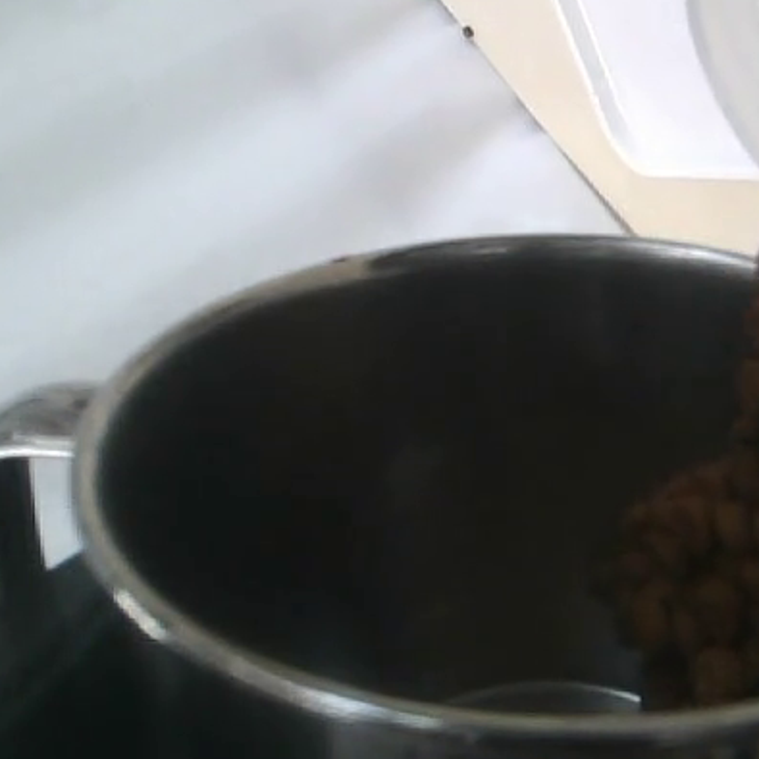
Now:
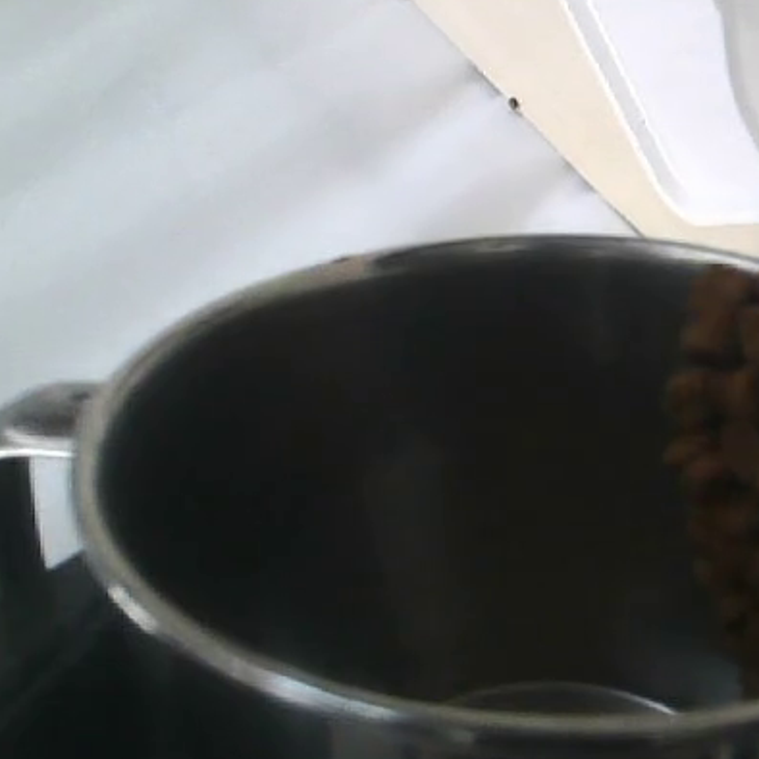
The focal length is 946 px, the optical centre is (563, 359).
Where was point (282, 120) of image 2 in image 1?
[222, 26]
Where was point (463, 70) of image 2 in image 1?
out of view
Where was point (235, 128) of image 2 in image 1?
[171, 29]
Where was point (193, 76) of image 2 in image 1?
out of view
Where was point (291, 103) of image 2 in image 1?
[233, 8]
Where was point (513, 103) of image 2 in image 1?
[468, 31]
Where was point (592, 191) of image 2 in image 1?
[542, 132]
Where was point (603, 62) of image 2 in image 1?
out of view
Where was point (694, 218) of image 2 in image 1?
[644, 169]
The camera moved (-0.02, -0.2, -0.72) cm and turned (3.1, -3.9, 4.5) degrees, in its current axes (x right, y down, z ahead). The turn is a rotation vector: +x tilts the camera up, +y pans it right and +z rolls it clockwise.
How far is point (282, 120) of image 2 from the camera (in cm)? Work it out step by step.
In image 1: (222, 26)
Lens distortion: small
Without the rotation = (222, 26) rotated by (-3.1, 3.9, -4.5) degrees = (276, 113)
Shift in y = 113 − 120 = -7 px, too small to triangulate
Depth ≈ 64.0 cm
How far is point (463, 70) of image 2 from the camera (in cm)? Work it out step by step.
In image 1: out of view, so can't triangulate
Depth ≈ 65.8 cm
